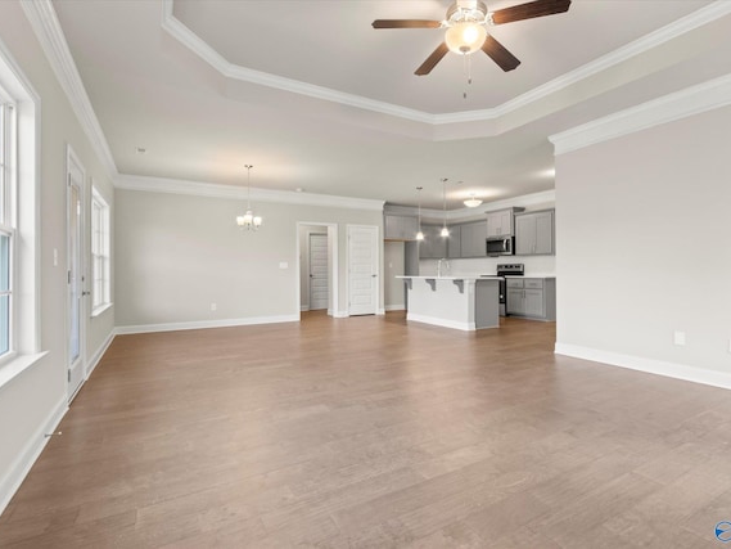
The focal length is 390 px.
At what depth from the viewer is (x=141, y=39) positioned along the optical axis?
2.76 meters

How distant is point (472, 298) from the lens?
6.63 meters

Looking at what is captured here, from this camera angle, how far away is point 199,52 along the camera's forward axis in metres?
3.23

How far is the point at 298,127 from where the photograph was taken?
4.32 metres

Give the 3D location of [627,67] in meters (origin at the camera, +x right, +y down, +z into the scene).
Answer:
(2.26, -1.78, 3.23)

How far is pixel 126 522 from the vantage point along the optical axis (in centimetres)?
167

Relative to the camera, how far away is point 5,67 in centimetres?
196

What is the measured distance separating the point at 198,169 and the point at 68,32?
3608 mm

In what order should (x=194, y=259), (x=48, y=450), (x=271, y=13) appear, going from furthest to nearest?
(x=194, y=259) > (x=271, y=13) > (x=48, y=450)

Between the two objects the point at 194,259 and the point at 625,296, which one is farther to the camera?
the point at 194,259

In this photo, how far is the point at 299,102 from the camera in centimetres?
391

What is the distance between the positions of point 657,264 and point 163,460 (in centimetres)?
447

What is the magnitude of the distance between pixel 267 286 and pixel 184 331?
67.8 inches

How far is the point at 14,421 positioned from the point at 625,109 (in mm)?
5334

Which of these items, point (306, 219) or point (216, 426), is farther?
point (306, 219)

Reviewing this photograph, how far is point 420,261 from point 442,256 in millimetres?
620

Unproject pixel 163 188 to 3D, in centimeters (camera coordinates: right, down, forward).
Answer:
(-354, -152, 695)

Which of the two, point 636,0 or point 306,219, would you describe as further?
point 306,219

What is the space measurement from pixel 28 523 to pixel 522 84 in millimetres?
4700

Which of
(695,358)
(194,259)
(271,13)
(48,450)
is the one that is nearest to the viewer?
(48,450)

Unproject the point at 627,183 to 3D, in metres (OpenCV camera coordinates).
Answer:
(2.79, -0.97, 3.97)

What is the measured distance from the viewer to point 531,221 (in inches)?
321

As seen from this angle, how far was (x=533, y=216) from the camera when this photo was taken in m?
8.07
